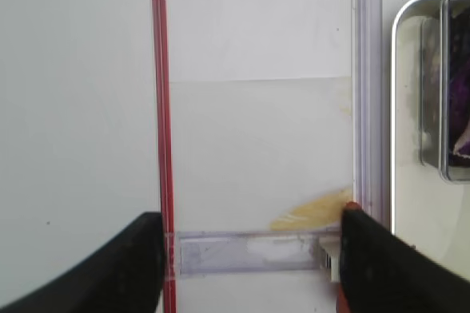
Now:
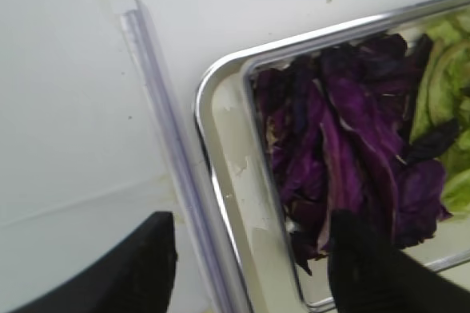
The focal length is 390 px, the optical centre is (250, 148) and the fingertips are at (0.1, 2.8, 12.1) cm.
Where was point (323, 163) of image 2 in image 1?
out of view
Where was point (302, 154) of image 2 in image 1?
[460, 75]
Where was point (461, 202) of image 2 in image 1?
out of view
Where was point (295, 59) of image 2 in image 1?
out of view
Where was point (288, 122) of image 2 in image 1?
[455, 49]
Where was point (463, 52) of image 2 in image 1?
out of view
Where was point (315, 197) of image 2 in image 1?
[460, 112]
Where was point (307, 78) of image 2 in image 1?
out of view
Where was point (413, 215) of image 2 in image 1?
out of view
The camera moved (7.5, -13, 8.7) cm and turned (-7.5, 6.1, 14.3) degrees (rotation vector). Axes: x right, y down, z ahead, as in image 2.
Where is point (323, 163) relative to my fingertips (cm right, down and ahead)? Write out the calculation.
Match in image 1: out of view, so can't triangulate
Depth: about 21.8 cm
Right of the camera = (x - centre x) * depth / focal length = (323 - 250) * 21.8 / 390 = 4.1 cm
Down from the camera = (y - centre y) * depth / focal length = (163 - 148) * 21.8 / 390 = 0.8 cm
From the fingertips = (right, down, depth) - fingertips = (4.1, 0.8, 21.8) - (0.1, 2.8, 12.1) = (4.0, -2.0, 9.7) cm
Is that point where the fingertips would close? no
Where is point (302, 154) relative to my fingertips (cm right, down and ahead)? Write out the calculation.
Match in image 1: (460, 75)
Lens distortion: small
Without the rotation = (460, 75) rotated by (7.5, -6.1, -14.3) degrees = (387, -19)
Parallax in y = -19 - 154 = -173 px
Pixels from centre = -19 - 148 = -167 px
Depth = (focal length * move down - pixels from centre * move ahead) / parallax = (390 * (-13) - (-167) * 8.7) / (-173) = (-5070 - (-1452.9)) / (-173) = -3617.1 / (-173) = 20.9 cm
Right of the camera = (x - centre x) * depth / focal length = (302 - 250) * 20.9 / 390 = 2.8 cm
Down from the camera = (y - centre y) * depth / focal length = (154 - 148) * 20.9 / 390 = 0.3 cm
From the fingertips = (right, down, depth) - fingertips = (2.8, 0.3, 20.9) - (0.1, 2.8, 12.1) = (2.7, -2.5, 8.8) cm
Is that point where the fingertips would close? no
